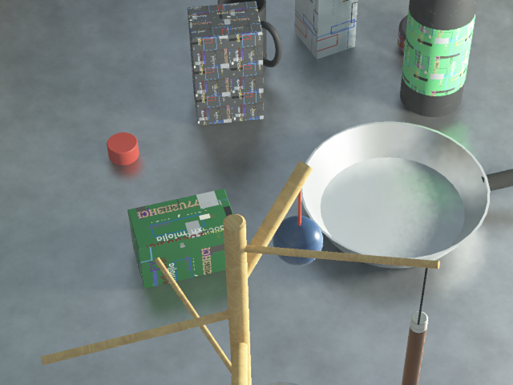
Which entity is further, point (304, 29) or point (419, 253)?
point (304, 29)

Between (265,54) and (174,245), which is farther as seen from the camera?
(265,54)

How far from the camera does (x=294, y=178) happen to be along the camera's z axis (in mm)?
900

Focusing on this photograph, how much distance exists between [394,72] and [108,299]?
55.9cm

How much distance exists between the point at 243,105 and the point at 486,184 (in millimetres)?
353

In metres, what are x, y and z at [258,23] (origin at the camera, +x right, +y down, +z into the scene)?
(0.003, -0.221, 1.494)

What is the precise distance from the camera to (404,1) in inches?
69.73

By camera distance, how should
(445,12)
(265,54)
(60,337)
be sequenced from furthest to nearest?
(265,54) > (445,12) > (60,337)

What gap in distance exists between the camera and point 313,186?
147.5 cm

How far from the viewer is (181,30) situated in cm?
173.1

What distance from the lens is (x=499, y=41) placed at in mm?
1702

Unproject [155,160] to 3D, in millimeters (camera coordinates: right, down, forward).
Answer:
(-137, -44, 1545)

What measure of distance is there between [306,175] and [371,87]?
759mm

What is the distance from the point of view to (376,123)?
1.52 metres

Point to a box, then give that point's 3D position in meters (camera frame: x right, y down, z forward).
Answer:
[180,237], at (-0.090, 0.053, 1.351)

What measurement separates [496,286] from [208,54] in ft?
1.56

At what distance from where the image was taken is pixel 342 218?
1462mm

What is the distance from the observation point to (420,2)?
4.813ft
